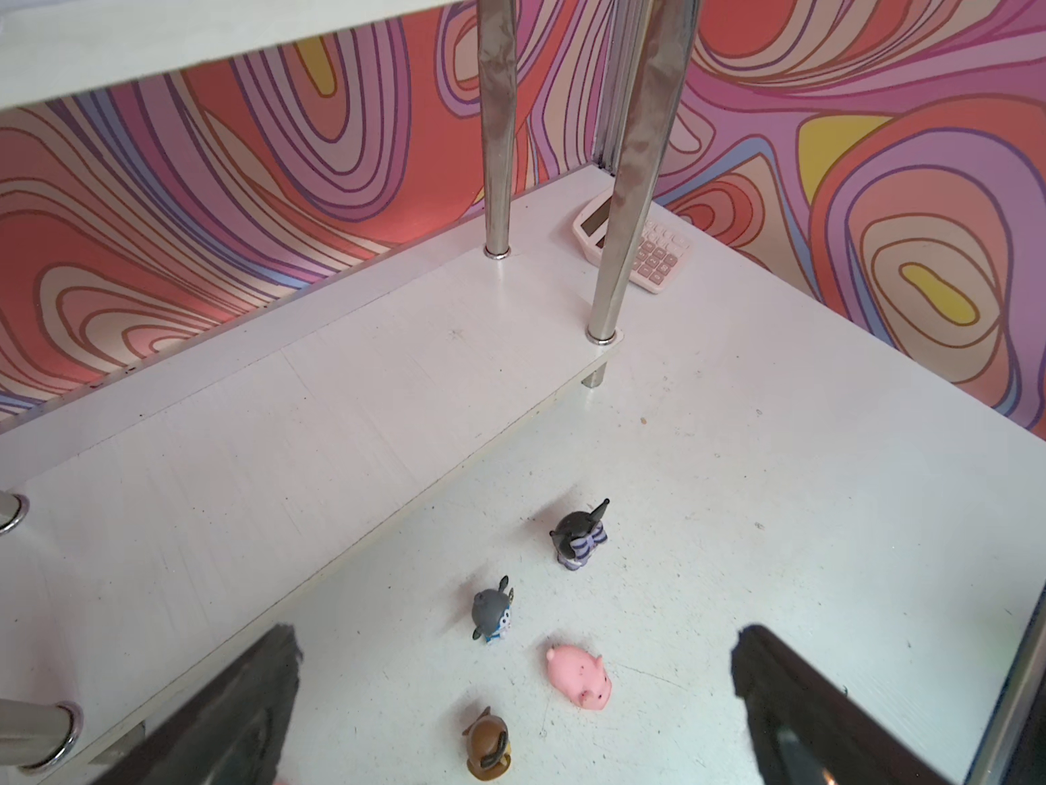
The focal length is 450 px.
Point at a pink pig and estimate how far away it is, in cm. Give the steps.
Position in the image: (580, 677)
Edge pixels: (545, 662), (611, 691)
Apparent size = √((611 − 545)² + (691 − 662)²) = 72 px
Physical size ≈ 4.7 cm
Distance from the camera = focal length × physical size ÷ apparent size = 450 × 4.7 ÷ 72 = 29.4 cm
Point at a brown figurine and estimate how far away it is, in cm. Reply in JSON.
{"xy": [487, 747], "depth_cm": 27.3}
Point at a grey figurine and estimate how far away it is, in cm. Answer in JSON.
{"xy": [491, 613], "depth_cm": 31.9}
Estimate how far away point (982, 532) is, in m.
0.41
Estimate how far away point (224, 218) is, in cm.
49.2
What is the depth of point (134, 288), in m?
0.47
